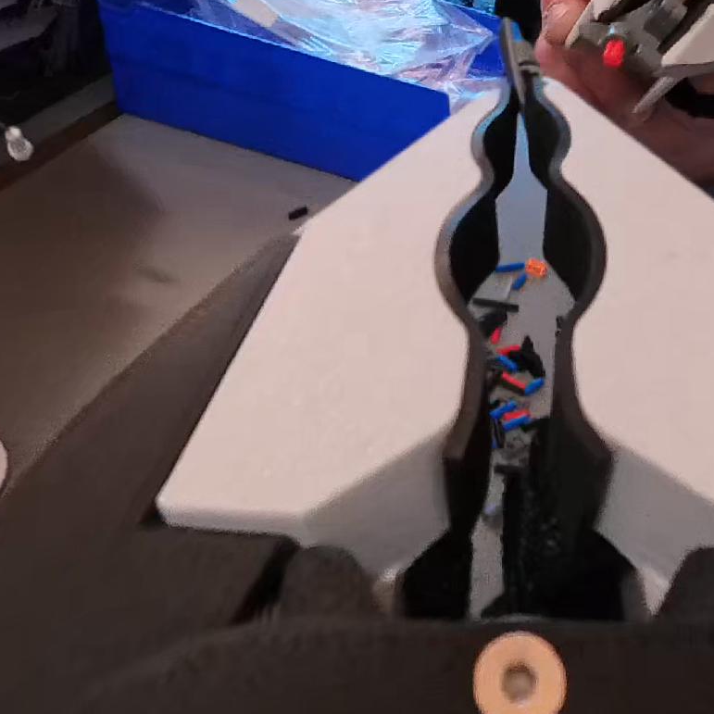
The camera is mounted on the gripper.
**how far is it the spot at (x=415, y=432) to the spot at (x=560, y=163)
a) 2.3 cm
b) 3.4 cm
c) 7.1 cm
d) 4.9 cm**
d) 4.9 cm

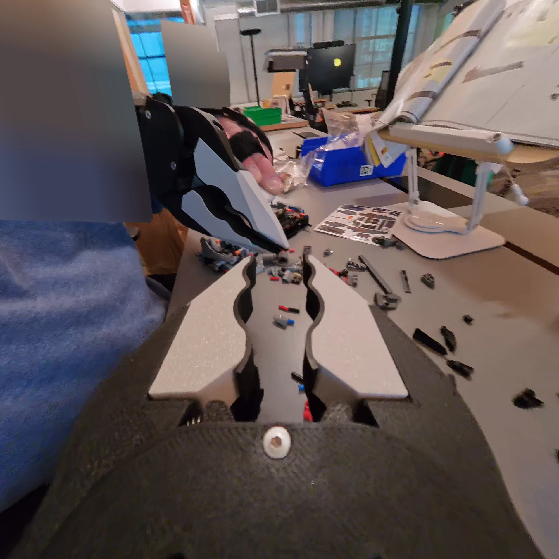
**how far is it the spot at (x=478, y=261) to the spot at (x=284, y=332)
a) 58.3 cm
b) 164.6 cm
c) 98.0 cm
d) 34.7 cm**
d) 34.7 cm

